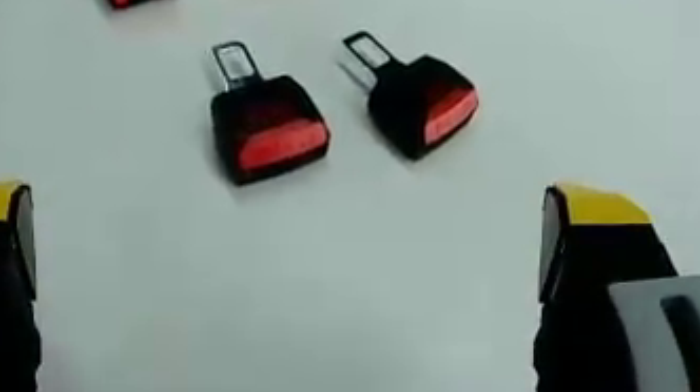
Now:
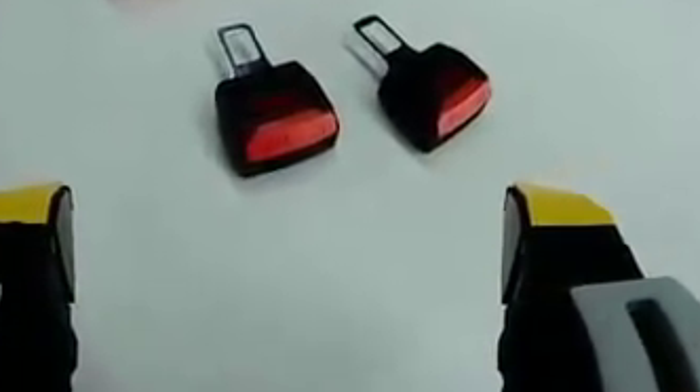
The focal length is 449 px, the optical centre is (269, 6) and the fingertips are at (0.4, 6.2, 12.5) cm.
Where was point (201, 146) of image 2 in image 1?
[196, 157]
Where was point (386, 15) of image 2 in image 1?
[375, 31]
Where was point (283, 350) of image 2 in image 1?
[277, 352]
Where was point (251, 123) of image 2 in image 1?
[245, 133]
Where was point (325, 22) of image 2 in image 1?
[316, 38]
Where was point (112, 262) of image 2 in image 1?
[105, 271]
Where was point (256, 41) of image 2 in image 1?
[249, 57]
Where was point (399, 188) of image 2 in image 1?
[391, 195]
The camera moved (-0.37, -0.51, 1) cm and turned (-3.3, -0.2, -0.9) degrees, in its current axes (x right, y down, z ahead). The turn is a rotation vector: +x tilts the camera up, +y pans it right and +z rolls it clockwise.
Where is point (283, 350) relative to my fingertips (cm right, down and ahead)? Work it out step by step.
In image 1: (277, 352)
Lens distortion: large, but it has little effect on this depth
Corrected for the turn = (277, 352) rotated by (3.3, 0.2, 0.9) degrees = (273, 313)
Disparity in y = 313 - 350 = -37 px
Pixels from centre = 313 - 6 = 307 px
Depth = (focal length × move down - pixels from centre × move ahead) / disparity = (449 × (-0.51) - 307 × 1) / (-37) = (-228.99 - 307) / (-37) = -535.99 / (-37) = 14.5 cm
Right of the camera ≈ 0.6 cm
Down from the camera ≈ 14.3 cm
Offset = (right, down, depth) - fingertips = (0.6, 14.3, 14.5) - (0.4, 6.2, 12.5) = (0.2, 8.1, 2.0) cm
Between the fingers? no
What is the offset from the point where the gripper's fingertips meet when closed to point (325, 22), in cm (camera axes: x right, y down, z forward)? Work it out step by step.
In image 1: (316, 38)
Lens distortion: small
Corrected for the turn = (316, 38) rotated by (3.3, 0.2, 0.9) degrees = (317, 13)
Disparity in y = 13 - 22 = -9 px, too small to triangulate
Depth by eye ≈ 28.2 cm
Right of the camera = (x - centre x) × depth / focal length = (325 - 269) × 28.2 / 449 = 3.5 cm
Down from the camera = (y - centre y) × depth / focal length = (22 - 6) × 28.2 / 449 = 1.0 cm
Offset = (right, down, depth) - fingertips = (3.5, 1.0, 28.2) - (0.4, 6.2, 12.5) = (3.1, -5.2, 15.7) cm
Between the fingers? no
